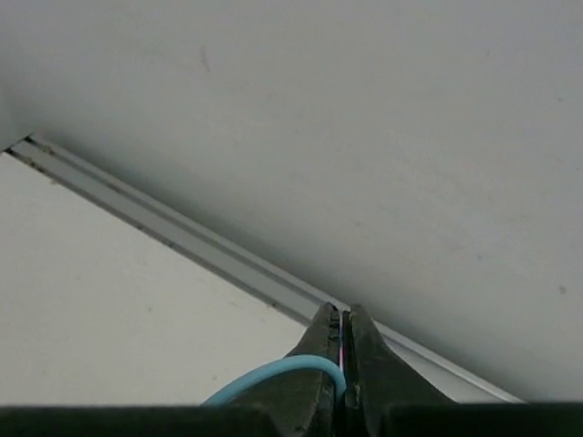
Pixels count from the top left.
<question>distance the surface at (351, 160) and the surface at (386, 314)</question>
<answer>19.9 centimeters.</answer>
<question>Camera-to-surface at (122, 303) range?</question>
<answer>57.3 centimeters.</answer>
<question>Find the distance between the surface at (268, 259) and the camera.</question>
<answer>65.8 centimeters.</answer>
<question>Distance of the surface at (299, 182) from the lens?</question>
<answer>55.3 centimeters.</answer>
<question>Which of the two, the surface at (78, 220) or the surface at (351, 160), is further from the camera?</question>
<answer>The surface at (78, 220).</answer>
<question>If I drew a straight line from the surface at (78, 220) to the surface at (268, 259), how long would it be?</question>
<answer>22.4 centimeters.</answer>
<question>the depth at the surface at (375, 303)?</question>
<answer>59.7 centimeters.</answer>
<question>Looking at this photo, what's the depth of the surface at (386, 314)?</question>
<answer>59.6 centimeters.</answer>
